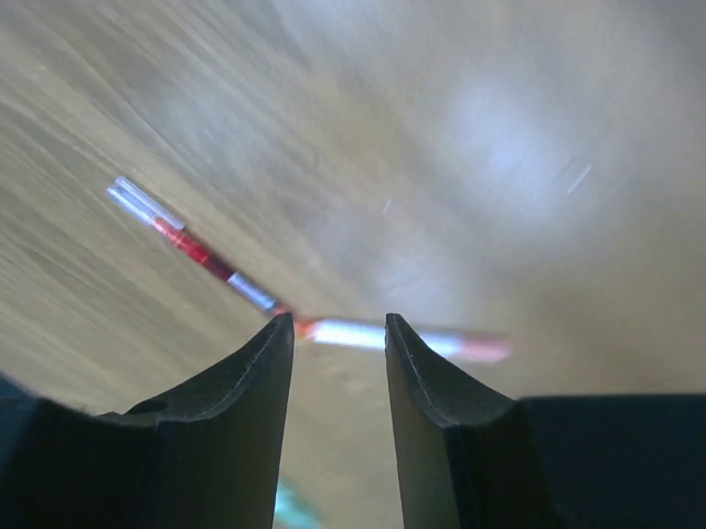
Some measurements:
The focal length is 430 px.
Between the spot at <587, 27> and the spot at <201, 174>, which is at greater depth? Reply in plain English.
Probably the spot at <201, 174>.
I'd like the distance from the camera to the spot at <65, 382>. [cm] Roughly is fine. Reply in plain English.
32 centimeters from the camera.
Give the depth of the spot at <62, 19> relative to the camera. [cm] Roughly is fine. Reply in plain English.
22 centimeters or so.
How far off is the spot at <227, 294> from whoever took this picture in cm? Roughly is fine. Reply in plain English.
Maybe 28 centimeters.
